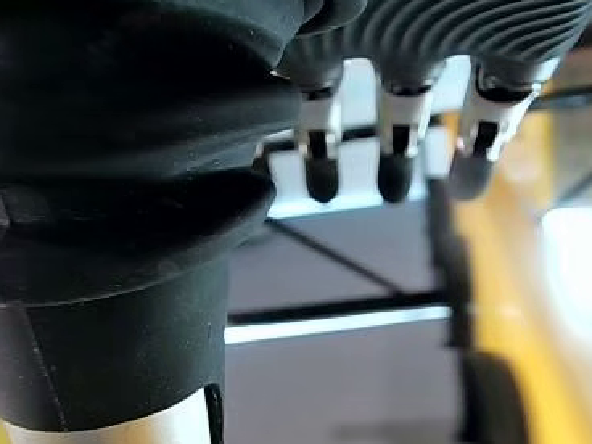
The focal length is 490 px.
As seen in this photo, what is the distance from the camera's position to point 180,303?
0.071 m

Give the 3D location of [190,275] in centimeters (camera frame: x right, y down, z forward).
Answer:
(-1.5, 0.8, 6.9)

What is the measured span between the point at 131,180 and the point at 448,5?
0.062m

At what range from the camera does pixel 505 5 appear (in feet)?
0.287

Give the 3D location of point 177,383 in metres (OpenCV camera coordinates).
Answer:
(-0.018, 0.025, 0.075)

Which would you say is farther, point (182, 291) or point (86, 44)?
point (182, 291)

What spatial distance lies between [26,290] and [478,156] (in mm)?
144

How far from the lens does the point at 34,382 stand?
0.226 ft

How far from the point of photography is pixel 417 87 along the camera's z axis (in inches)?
5.23

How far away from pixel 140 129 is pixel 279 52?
0.022 m

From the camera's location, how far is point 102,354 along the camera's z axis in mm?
69

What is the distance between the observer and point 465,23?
9.2cm

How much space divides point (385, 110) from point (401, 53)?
2.26 inches

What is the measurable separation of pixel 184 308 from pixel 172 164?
2.2 centimetres

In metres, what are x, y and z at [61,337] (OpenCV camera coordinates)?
(-0.031, 0.016, 0.067)

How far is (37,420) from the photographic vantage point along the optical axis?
0.236 ft

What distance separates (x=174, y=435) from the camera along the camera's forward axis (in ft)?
0.257

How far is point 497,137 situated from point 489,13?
7.6 centimetres

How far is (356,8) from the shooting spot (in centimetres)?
6.8
